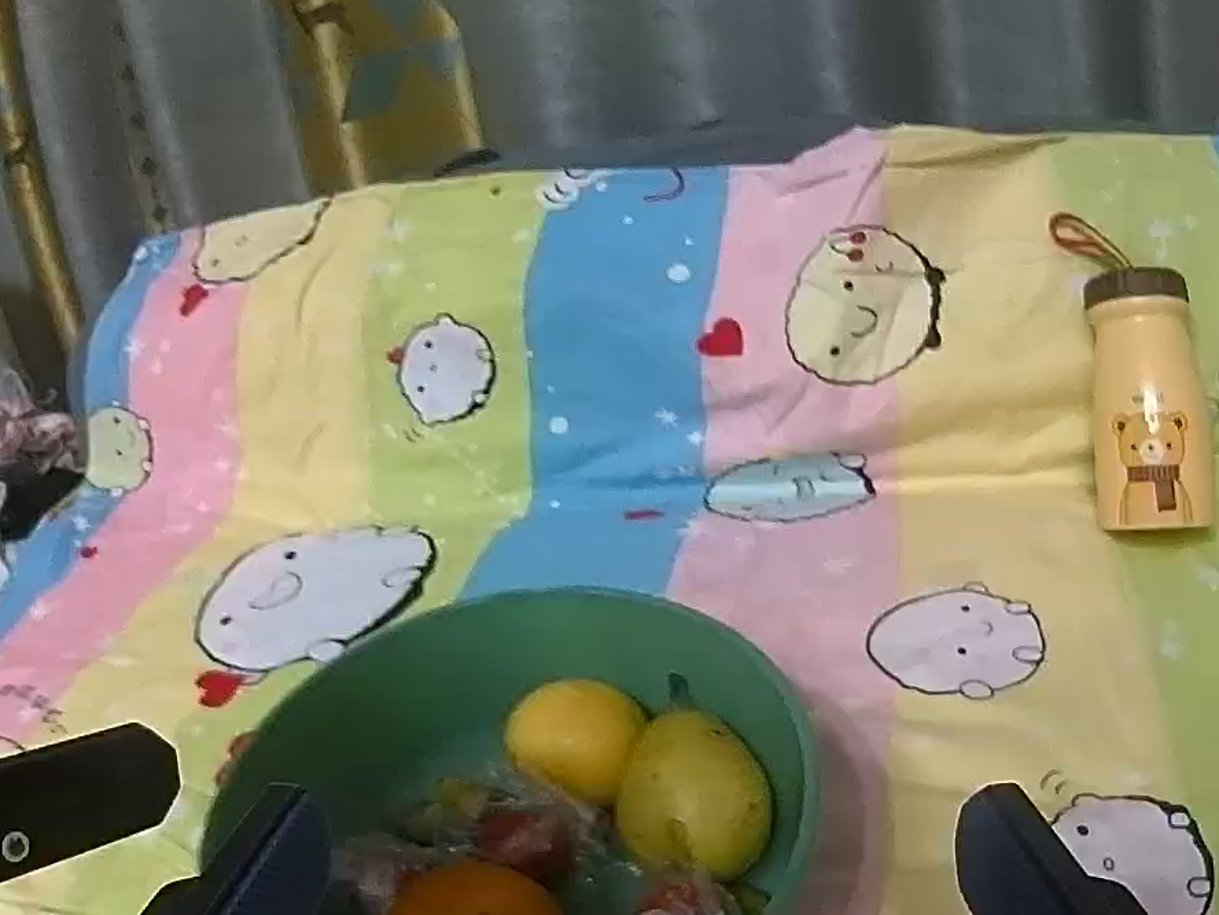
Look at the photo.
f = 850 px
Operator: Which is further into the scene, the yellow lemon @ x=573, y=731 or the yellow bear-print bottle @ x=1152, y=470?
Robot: I'd go with the yellow bear-print bottle.
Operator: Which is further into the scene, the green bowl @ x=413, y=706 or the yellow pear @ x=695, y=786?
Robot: I'd go with the green bowl.
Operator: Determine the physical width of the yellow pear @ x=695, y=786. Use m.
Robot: Roughly 0.05 metres.
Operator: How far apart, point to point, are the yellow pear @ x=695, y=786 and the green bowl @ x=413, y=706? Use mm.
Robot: That's roughly 133 millimetres.
